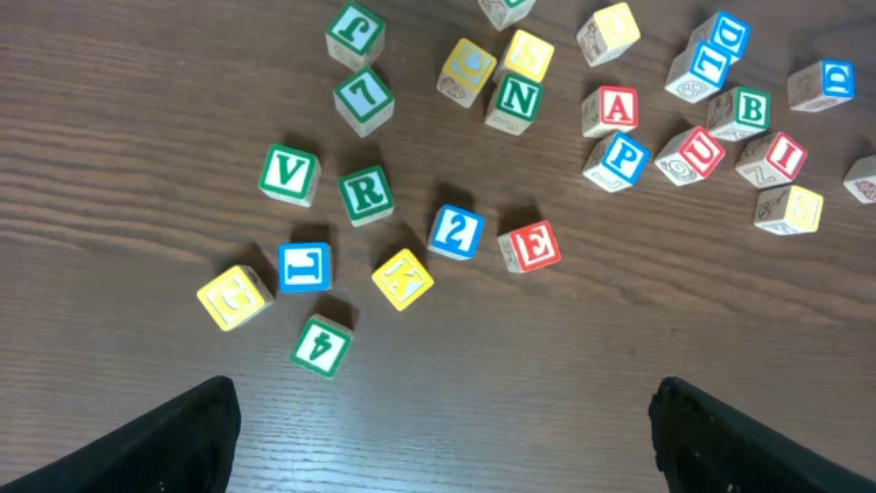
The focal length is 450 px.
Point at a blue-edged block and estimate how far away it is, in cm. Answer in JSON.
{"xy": [305, 258], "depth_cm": 27.8}
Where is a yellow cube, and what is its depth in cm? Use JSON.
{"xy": [527, 55], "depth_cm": 31.3}
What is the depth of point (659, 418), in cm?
9.3
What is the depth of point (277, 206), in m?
0.307
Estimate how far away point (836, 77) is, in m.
0.354
